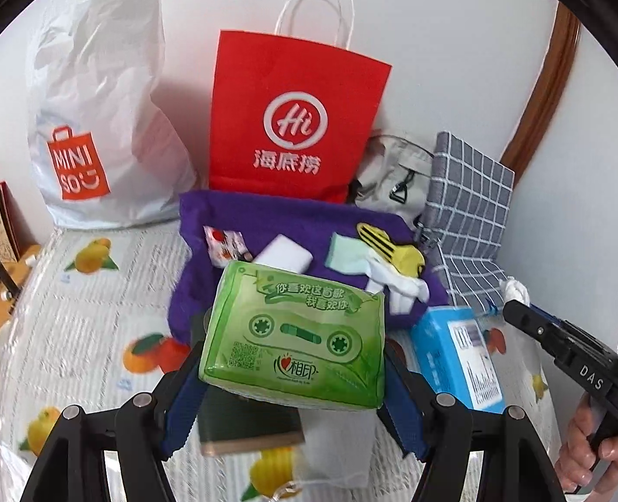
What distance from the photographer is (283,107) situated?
0.316m

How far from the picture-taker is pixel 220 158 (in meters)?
0.358

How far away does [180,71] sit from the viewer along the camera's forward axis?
1.076 feet

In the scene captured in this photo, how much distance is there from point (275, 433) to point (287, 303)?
12.4cm

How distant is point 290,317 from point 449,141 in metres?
0.413

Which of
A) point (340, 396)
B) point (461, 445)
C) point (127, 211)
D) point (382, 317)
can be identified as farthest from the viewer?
point (127, 211)

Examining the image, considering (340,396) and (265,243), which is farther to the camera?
(265,243)

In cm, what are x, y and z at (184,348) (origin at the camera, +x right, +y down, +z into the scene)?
(-12.8, 9.9, 24.1)

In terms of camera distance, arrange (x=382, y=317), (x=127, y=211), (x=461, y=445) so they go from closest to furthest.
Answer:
(x=461, y=445)
(x=382, y=317)
(x=127, y=211)

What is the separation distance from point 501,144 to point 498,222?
0.265 meters

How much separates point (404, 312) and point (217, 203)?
0.294 metres

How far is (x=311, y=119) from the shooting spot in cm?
33.5

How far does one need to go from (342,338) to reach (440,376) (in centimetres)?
23.7

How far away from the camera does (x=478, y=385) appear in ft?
0.764

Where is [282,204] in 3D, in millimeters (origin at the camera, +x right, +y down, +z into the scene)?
(-40, -71, 403)

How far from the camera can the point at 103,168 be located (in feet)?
0.744

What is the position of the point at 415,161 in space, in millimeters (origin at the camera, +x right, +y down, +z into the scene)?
(184, -158, 419)

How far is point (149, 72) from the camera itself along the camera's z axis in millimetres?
196

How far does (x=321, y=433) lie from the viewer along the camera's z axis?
8.59 inches

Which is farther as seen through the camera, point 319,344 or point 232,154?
point 232,154

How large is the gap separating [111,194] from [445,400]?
36.3 cm

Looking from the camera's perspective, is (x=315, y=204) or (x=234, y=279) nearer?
(x=234, y=279)

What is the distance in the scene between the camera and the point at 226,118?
12.39 inches
